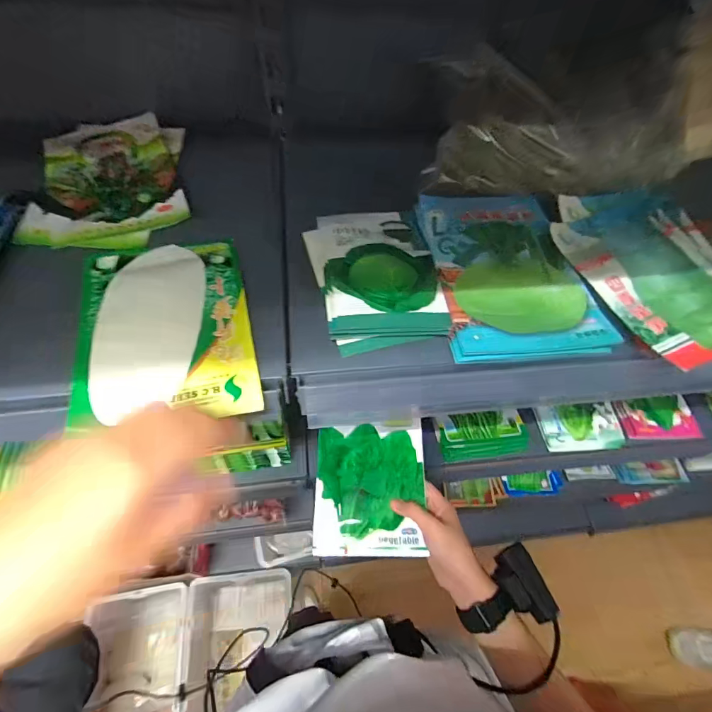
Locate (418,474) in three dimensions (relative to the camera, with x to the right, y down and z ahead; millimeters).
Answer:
(76, 144, 480)

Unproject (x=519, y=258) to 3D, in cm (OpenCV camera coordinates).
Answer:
(15.1, -9.0, 36.5)

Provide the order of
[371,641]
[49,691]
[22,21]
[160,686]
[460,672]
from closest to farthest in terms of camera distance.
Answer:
[460,672]
[371,641]
[22,21]
[49,691]
[160,686]

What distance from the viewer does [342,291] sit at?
31.9 centimetres

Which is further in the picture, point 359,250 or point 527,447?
point 527,447

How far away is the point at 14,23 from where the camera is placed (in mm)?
483

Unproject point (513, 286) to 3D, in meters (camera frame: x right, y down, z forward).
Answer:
(0.139, -0.061, 0.347)

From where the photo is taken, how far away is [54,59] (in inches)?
20.73

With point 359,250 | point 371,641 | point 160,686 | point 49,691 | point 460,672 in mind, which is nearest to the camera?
point 359,250

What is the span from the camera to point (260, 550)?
3.535 feet

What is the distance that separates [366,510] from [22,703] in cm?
89.0

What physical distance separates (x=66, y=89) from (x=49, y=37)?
59 millimetres

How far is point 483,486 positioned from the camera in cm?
94.2

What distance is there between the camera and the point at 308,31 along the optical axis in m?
0.41

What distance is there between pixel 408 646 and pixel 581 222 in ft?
1.60

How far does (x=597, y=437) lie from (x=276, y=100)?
25.48 inches

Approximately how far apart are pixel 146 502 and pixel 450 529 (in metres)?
0.34

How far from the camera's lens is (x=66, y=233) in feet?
1.15

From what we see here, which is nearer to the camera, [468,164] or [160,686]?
[468,164]

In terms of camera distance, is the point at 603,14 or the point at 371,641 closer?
the point at 603,14

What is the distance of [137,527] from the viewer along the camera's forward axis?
0.17 meters

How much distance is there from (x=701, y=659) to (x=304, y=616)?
1.37 meters

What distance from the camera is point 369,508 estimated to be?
0.46 m
